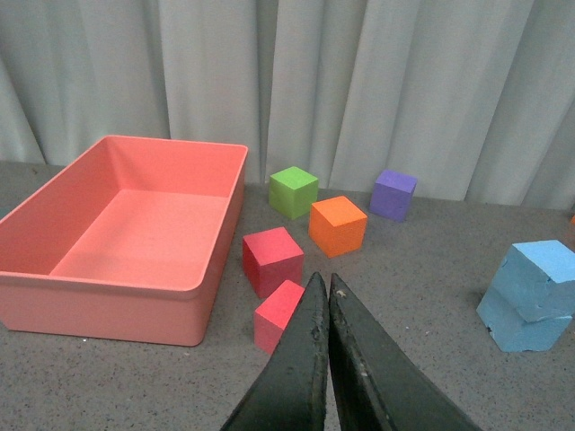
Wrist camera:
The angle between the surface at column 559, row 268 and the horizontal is 2°.
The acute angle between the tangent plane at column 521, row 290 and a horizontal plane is 89°.
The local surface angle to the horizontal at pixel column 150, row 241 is 1°.
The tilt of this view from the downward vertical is 56°.
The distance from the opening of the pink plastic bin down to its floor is 10 cm.
